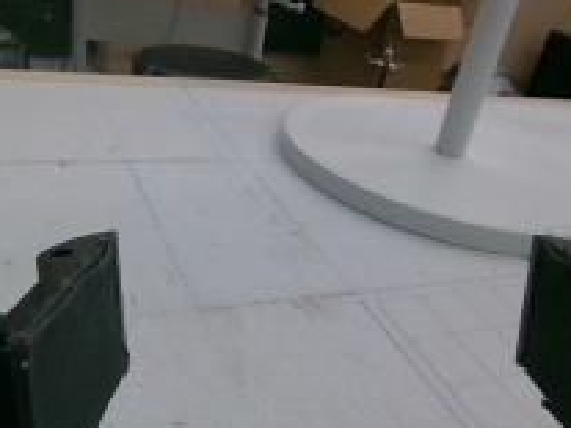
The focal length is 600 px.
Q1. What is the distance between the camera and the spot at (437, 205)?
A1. 30.0 centimetres

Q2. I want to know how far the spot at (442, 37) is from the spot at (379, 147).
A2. 200.4 centimetres

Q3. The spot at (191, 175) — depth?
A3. 31.1 centimetres

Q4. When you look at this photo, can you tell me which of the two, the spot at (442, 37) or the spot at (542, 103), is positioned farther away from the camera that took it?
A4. the spot at (442, 37)

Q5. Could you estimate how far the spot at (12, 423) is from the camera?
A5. 6.5 centimetres

